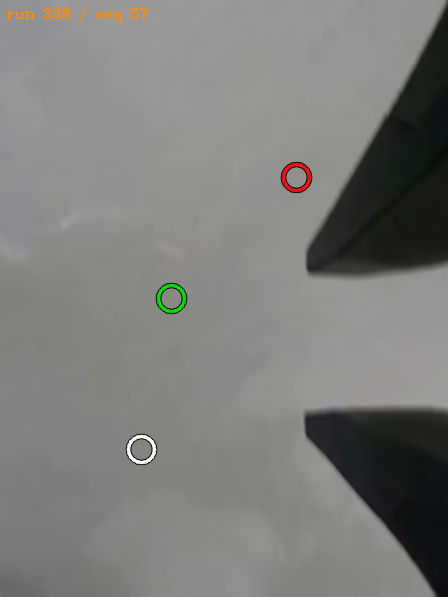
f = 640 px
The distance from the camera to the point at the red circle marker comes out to 29 cm.
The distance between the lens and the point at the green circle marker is 32 cm.
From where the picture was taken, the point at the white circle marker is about 34 cm away.
